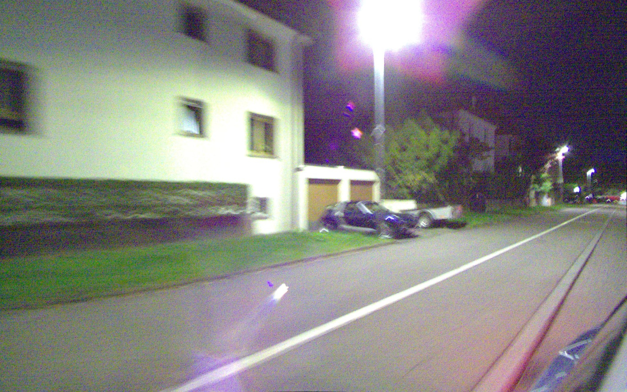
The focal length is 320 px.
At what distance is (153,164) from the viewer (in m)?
8.60

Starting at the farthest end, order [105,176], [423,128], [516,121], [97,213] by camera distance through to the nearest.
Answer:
[516,121] > [423,128] > [105,176] > [97,213]

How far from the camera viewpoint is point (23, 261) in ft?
18.1

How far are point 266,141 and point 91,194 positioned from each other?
643 cm

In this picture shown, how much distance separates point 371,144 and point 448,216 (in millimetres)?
5317

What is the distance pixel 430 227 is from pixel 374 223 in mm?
4004

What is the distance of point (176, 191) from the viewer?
7615 mm

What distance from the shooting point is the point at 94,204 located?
6437 mm

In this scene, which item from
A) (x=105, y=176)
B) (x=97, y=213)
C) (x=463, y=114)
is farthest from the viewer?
(x=463, y=114)

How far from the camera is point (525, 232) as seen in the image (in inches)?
458

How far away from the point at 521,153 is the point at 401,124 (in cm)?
2953

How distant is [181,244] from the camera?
24.0ft

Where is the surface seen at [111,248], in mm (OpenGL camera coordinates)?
(-3979, -1096, -6523)

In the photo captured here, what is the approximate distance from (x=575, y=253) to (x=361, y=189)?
29.4 feet

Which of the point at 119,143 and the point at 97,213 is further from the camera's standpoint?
the point at 119,143

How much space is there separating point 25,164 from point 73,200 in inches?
67.2

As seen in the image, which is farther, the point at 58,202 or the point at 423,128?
the point at 423,128

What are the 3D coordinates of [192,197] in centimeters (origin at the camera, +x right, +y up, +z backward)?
(-282, -12, -780)

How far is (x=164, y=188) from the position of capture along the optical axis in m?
7.36

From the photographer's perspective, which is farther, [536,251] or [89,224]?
[536,251]

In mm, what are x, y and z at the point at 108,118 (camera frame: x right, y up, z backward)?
(-4863, 1724, -7872)

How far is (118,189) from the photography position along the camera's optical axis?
672cm

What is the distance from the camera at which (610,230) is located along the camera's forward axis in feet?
42.8
